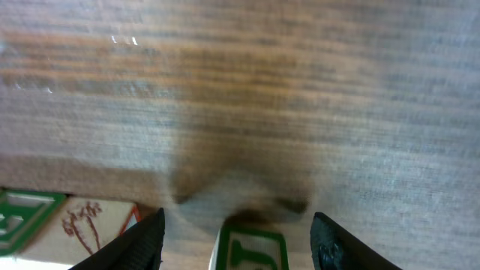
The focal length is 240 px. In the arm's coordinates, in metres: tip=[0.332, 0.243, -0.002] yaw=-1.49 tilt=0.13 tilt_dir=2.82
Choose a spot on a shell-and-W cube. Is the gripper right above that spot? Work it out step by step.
Shell-and-W cube: at (250, 250)
Where the gripper would land: (238, 207)
Offset right in the picture ≈ 0.006 m
Offset up in the picture ≈ -0.013 m
Picture right, in the arm's axes = (cos(yaw), sin(yaw)) = (cos(-1.49), sin(-1.49)) = (0.081, -0.997)
Picture up, in the arm's axes = (-sin(yaw), cos(yaw)) = (0.997, 0.081)
Move = offset right × picture right + offset up × picture up = 0.006 × (0.081, -0.997) + (-0.013) × (0.997, 0.081) = (-0.012, -0.007) m
Goal = tip + move = (0.332, 0.243) + (-0.012, -0.007) = (0.320, 0.236) m
Distance to move = √((-0.012)² + (-0.007)²) = 0.014 m
Lined up (within 0.02 m)? 0.014 < 0.02, so yes
